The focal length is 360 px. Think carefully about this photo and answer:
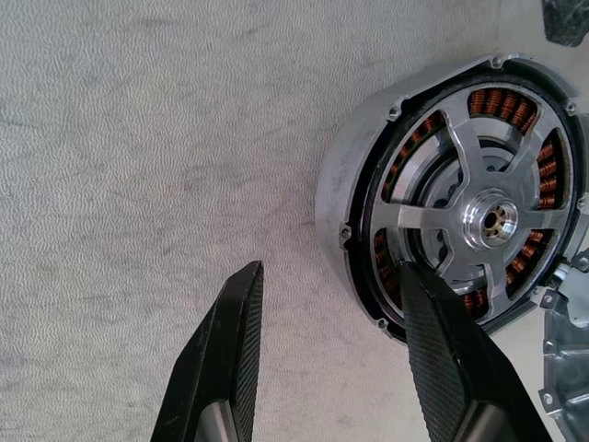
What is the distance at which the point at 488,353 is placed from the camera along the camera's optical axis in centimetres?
6.6

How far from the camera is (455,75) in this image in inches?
4.06

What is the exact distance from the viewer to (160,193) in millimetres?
113

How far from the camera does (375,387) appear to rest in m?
0.168

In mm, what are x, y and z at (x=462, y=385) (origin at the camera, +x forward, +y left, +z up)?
(61, -29, -28)

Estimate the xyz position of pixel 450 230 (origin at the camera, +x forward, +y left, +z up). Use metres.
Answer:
(0.102, -0.045, -0.003)

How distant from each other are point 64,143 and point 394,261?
9.9 centimetres

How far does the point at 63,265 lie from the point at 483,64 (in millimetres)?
141

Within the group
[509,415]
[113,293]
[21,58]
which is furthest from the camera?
[113,293]

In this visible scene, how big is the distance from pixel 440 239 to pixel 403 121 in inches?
1.41

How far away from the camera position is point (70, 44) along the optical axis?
9.6 cm

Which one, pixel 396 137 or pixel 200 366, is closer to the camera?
pixel 200 366

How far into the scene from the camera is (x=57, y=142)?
100 millimetres

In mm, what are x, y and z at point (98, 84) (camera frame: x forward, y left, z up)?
(100, 54, 37)

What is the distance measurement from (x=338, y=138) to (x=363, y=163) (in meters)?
0.020

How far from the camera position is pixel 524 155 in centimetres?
11.1

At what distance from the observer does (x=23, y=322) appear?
11.0cm

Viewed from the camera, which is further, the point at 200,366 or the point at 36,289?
the point at 36,289

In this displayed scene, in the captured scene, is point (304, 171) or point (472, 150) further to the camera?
point (304, 171)

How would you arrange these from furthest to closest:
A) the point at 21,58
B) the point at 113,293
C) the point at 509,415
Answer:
the point at 113,293, the point at 21,58, the point at 509,415

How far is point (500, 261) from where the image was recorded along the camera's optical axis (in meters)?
0.110

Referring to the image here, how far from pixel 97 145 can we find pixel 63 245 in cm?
3.2

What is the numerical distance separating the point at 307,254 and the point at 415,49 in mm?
83
